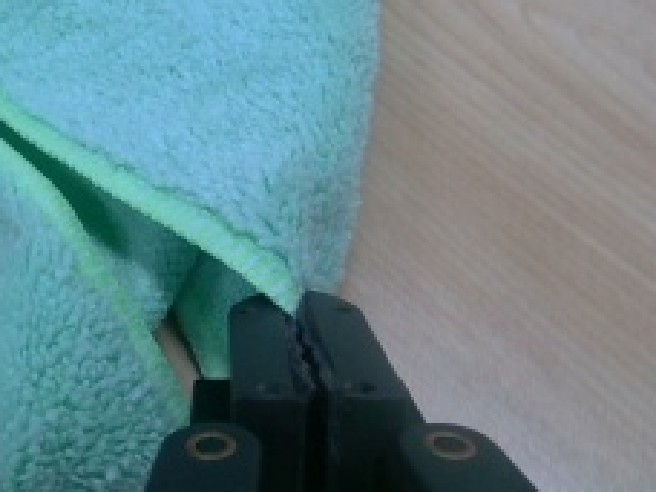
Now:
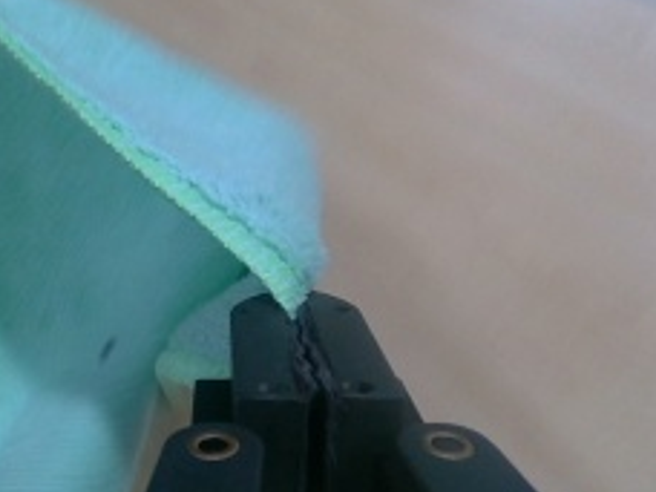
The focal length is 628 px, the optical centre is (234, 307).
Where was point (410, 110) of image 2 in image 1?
out of view
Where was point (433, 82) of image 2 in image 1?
out of view
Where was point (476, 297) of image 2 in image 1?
[654, 19]
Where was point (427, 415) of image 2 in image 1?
[592, 202]
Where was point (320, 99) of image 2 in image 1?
out of view
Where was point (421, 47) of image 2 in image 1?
out of view
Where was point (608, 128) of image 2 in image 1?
out of view
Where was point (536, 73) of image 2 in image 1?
out of view
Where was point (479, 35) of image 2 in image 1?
out of view
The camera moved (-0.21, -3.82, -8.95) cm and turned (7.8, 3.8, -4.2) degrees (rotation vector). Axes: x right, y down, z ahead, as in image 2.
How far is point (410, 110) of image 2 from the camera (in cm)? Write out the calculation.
Same point in image 1: out of view, so can't triangulate
Estimated depth ≈ 32.5 cm
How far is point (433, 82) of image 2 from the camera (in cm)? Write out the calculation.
Same point in image 1: out of view, so can't triangulate
Estimated depth ≈ 33.9 cm
